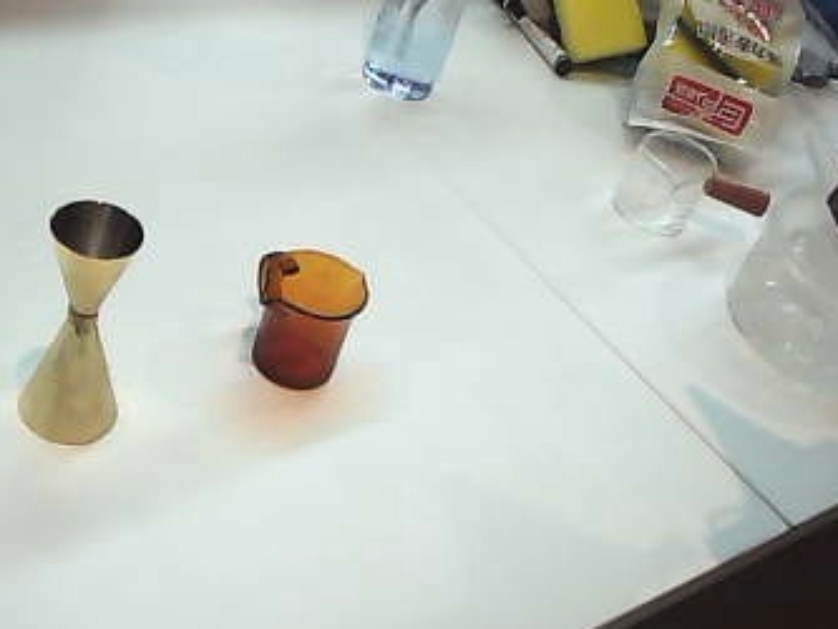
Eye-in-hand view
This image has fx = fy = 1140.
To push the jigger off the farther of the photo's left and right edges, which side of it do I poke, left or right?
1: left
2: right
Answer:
1: left
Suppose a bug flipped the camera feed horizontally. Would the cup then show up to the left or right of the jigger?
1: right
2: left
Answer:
2: left
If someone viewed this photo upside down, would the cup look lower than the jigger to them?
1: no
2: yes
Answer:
2: yes
